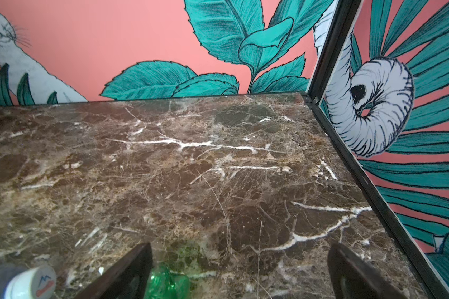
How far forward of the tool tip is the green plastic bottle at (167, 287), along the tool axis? 0.045 m.
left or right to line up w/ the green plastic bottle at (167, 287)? Left.
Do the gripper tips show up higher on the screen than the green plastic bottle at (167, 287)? Yes.
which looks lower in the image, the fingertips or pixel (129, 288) Pixel (129, 288).
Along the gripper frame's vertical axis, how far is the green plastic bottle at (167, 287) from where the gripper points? Down: 0.117 m.
